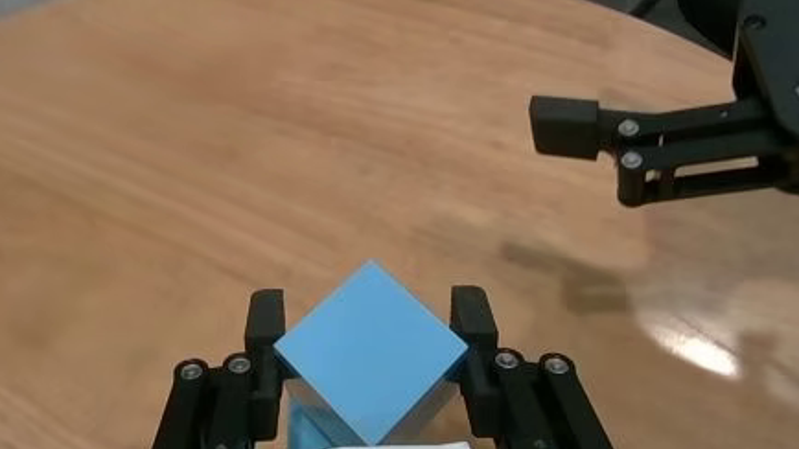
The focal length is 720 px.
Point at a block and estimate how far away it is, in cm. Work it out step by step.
Location: (370, 354)
Edge pixels: (313, 309), (426, 422)
Size in the image = √((426 - 313)² + (422 - 309)²) = 160 px
True size ≈ 3.4 cm
Depth = focal length · true size / size in the image = 720 · 3.4 / 160 = 15.3 cm
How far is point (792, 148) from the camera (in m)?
0.170
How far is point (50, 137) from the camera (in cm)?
35.0
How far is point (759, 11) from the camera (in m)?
0.192
